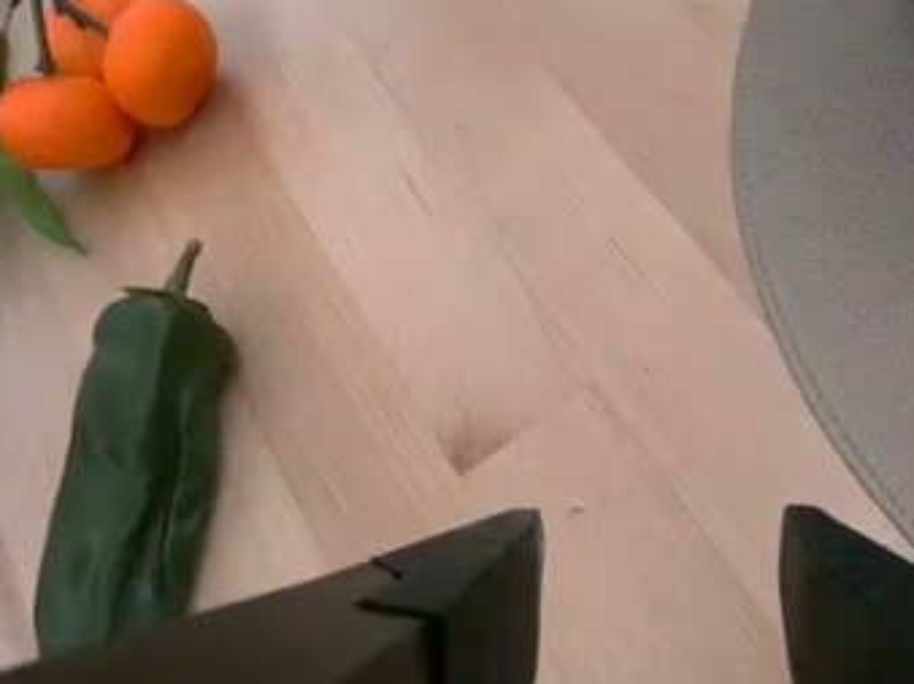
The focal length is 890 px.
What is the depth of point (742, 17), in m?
0.28
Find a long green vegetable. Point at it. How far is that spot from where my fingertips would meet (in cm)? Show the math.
Where the fingertips would meet: pixel (669, 554), depth: about 10.9 cm
Long green vegetable: pixel (131, 517), depth: about 25.6 cm
Forward = object depth - fingertip depth = 25.6 - 10.9 = 14.7 cm
Right of the fingertips: about -14.2 cm
Down from the fingertips: about 1.5 cm
Straight-line distance = sqrt(forward^2 + right^2 + down^2) = sqrt(14.7^2 + (-14.2)^2 + 1.5^2) = 20.5 cm
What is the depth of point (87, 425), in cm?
26.3
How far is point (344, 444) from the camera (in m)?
0.27
